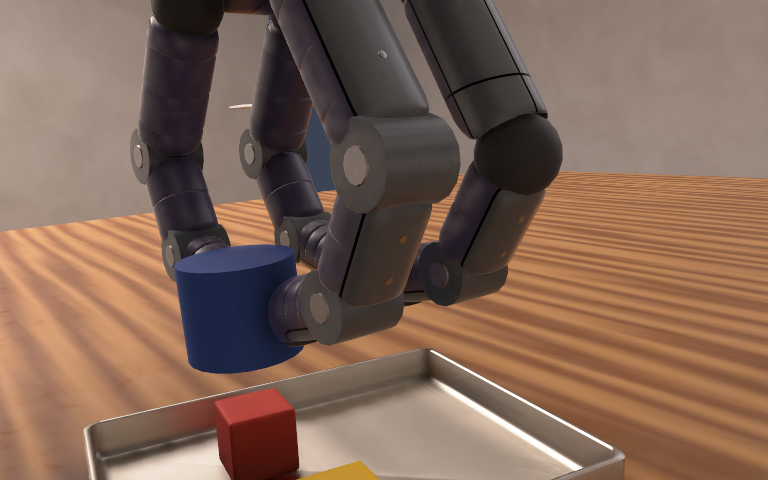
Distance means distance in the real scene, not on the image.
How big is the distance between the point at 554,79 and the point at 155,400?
5541mm

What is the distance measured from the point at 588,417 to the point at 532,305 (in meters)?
0.239

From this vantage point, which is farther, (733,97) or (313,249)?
(733,97)

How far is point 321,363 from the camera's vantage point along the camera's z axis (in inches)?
19.94

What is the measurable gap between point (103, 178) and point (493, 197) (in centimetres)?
617.4

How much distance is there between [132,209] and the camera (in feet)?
19.673

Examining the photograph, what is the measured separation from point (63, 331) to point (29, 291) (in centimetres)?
20.9

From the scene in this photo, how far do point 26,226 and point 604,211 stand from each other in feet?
17.816

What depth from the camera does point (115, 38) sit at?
5.751 metres

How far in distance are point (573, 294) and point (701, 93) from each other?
4.575m

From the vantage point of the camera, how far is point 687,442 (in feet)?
1.183

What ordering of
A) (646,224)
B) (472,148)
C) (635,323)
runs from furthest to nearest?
(472,148) > (646,224) > (635,323)

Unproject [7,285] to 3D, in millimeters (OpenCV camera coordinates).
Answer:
(-465, 56, 830)

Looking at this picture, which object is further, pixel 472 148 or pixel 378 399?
pixel 472 148

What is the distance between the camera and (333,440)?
37.4cm

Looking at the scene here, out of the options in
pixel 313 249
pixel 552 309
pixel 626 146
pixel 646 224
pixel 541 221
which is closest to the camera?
pixel 313 249

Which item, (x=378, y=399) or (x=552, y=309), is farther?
(x=552, y=309)

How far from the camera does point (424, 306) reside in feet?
2.116

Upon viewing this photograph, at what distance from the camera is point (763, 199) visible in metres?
1.226

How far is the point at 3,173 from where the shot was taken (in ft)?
17.525

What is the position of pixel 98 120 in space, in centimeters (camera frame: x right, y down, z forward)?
(-244.1, -102.2, 573.8)

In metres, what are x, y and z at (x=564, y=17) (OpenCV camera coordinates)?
(1.454, -1.792, 5.404)

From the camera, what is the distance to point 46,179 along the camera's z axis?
553.8 centimetres
